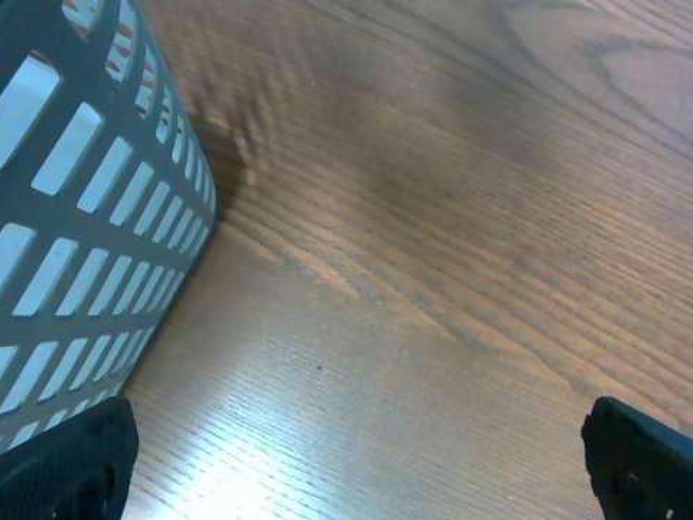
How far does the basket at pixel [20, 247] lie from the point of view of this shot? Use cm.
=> That's 12.5 cm.
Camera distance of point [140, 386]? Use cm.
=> It's roughly 32.4 cm from the lens.
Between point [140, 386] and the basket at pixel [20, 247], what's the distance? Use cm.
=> Straight line: 22.5 cm.
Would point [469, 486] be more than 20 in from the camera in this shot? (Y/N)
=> N.
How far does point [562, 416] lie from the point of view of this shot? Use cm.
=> Point [562, 416] sits about 32.2 cm away.
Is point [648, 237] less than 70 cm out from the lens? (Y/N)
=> Y.
